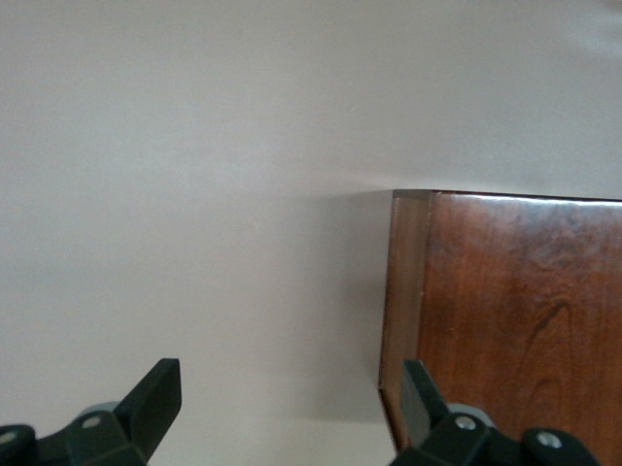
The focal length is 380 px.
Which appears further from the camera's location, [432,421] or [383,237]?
[383,237]

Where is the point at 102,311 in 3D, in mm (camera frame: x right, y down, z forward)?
(-362, 127, 640)

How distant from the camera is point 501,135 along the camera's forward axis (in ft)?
1.95

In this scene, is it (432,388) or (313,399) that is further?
(313,399)

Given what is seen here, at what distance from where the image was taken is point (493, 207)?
39.9 centimetres

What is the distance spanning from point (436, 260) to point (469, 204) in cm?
6.9

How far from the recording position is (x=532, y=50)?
1.899 ft

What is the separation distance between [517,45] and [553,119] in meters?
0.13

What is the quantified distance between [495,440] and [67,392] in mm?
768

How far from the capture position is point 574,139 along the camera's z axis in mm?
594

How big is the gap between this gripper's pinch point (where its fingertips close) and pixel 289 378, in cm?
51.9

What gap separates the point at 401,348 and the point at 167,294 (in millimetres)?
393

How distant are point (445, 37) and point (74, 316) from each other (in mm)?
762

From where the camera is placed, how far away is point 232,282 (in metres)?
0.63

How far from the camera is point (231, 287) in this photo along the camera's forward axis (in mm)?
631

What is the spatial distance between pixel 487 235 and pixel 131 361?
602mm

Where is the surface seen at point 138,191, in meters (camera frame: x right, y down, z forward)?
(-0.288, -0.075, 0.615)

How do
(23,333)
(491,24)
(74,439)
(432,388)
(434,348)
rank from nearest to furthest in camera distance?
(74,439)
(432,388)
(434,348)
(491,24)
(23,333)

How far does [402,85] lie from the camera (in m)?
0.59

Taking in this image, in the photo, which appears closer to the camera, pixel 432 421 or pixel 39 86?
pixel 432 421

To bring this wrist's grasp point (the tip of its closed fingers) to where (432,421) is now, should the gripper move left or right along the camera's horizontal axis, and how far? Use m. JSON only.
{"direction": "right", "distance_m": 0.046}

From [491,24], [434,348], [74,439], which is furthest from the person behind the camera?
[491,24]

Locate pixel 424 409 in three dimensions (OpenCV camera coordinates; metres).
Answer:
(0.034, 0.053, 0.116)

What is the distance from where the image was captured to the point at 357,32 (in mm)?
579

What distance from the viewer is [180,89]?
594 millimetres

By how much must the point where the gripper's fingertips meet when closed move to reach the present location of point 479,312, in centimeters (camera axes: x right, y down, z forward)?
(19.3, 2.0, 24.9)

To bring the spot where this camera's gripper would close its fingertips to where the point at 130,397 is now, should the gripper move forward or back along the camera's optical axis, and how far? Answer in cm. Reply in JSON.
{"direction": "back", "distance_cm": 4.2}
